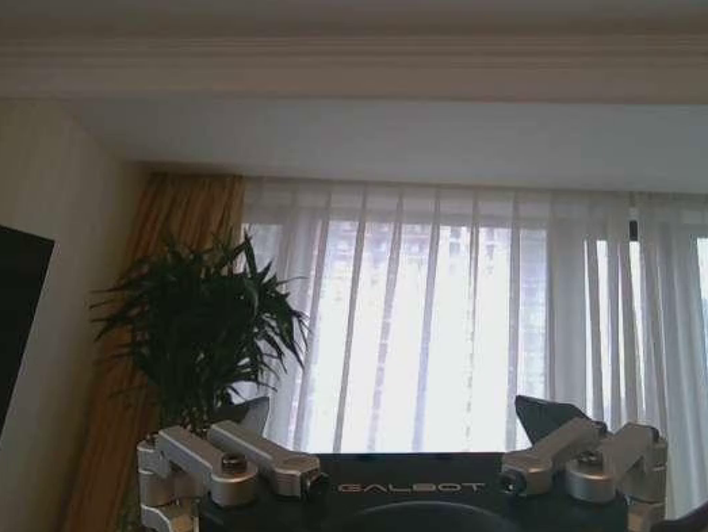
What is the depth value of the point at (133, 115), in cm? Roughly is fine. It's 223 cm away.
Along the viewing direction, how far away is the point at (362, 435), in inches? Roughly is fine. It's 95 in away.
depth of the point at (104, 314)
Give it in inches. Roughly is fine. Approximately 99 in.
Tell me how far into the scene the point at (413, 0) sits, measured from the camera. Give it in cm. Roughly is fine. Depth: 179 cm.
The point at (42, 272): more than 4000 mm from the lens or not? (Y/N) N.
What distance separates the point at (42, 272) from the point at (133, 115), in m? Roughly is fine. Looks like 0.76 m.
